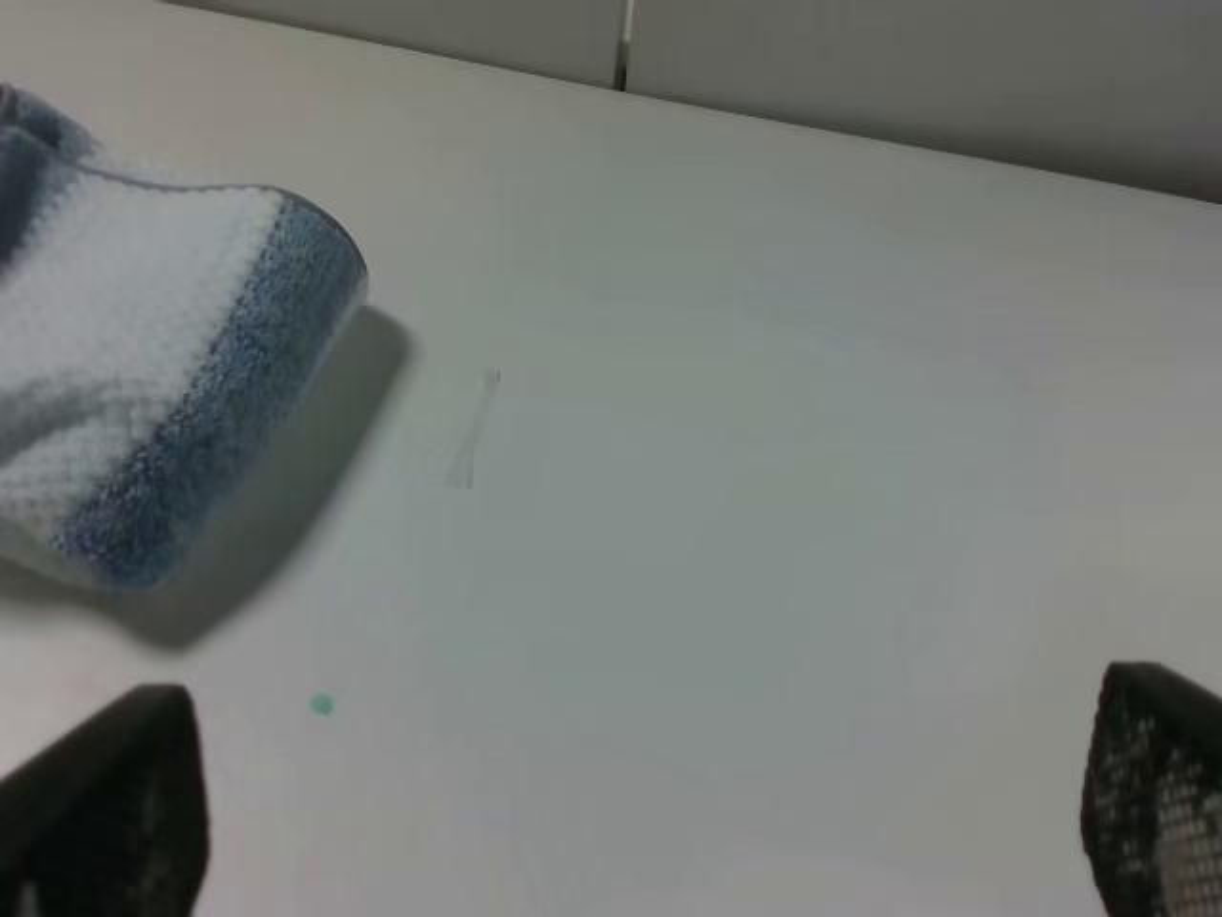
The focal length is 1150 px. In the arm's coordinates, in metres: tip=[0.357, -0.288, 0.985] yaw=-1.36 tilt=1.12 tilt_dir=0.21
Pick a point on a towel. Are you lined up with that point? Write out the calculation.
Towel: pixel (176, 306)
Going straight down, the gripper lands: below the picture
Error right in the picture ≈ -0.160 m
Error up in the picture ≈ 0.271 m
Picture right, in the arm's axes = (cos(yaw), sin(yaw)) = (cos(-1.36), sin(-1.36)) = (0.209, -0.978)
Picture up, in the arm's axes = (-sin(yaw), cos(yaw)) = (0.978, 0.209)
Move = error right * picture right + error up * picture up = -0.160 * (0.209, -0.978) + 0.271 * (0.978, 0.209) = (0.232, 0.213) m
Target = tip + move = (0.357, -0.288) + (0.232, 0.213) = (0.589, -0.075) m
Distance to move = sqrt(0.232^2 + 0.213^2) = 0.315 m
Lined up (within 0.02 m)? 0.315 >= 0.02, so no
